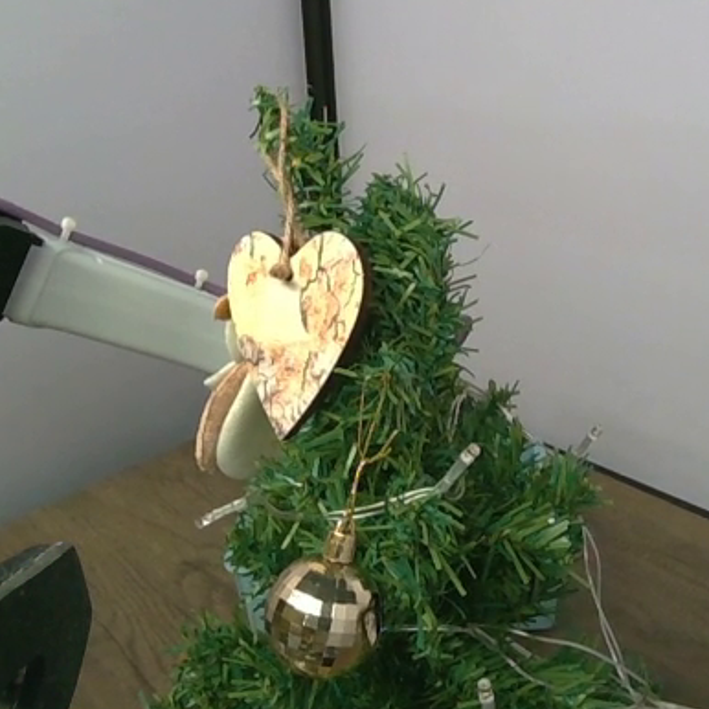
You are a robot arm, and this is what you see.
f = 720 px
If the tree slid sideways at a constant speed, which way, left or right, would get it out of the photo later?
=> left
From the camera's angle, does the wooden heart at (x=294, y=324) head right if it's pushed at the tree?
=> yes
